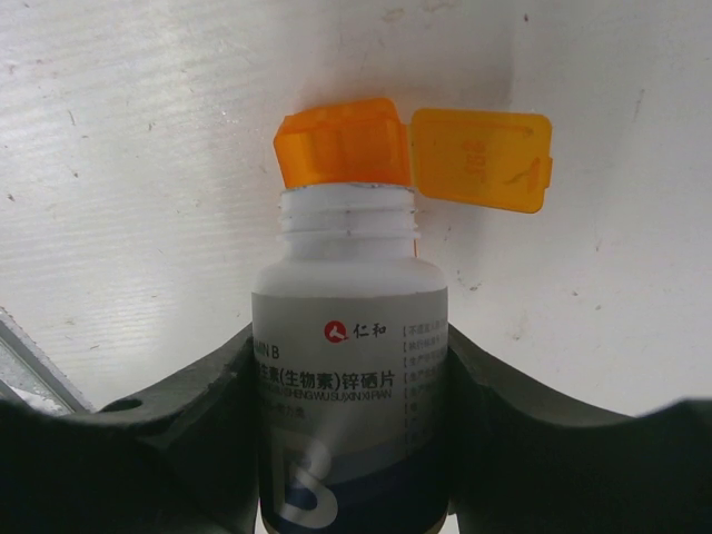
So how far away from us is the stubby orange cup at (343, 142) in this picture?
The camera is 4.9 inches from the stubby orange cup at (343, 142).
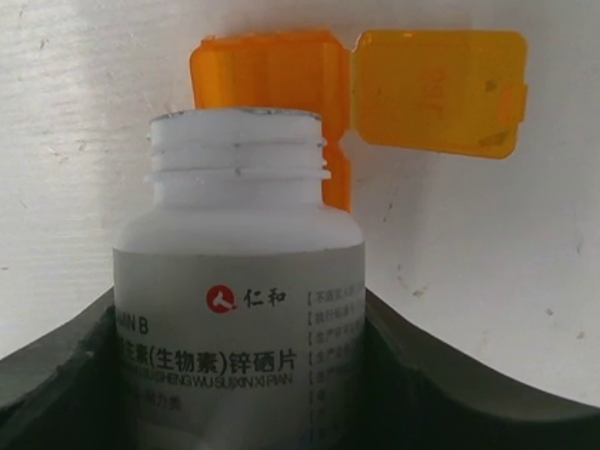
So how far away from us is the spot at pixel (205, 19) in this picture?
The camera is 6.0 inches from the spot at pixel (205, 19).
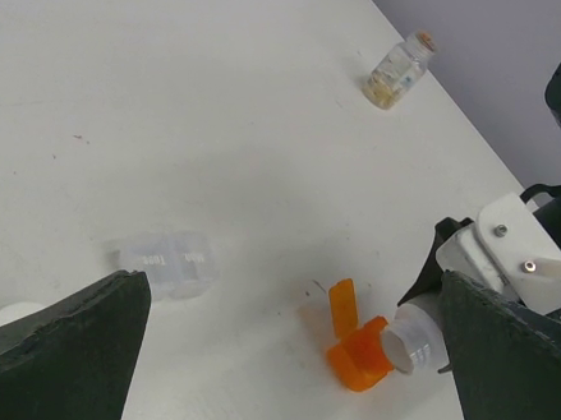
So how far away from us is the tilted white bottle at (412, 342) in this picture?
The camera is 13.0 inches from the tilted white bottle at (412, 342).
